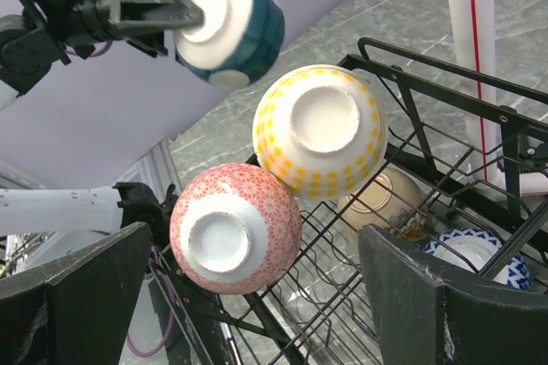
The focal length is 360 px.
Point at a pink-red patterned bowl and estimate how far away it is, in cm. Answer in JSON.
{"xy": [236, 216], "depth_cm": 26.3}
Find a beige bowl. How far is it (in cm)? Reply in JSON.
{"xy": [382, 201], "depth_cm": 42.4}
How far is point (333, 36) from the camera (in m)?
0.756
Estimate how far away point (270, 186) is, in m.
0.290
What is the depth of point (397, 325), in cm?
10.4
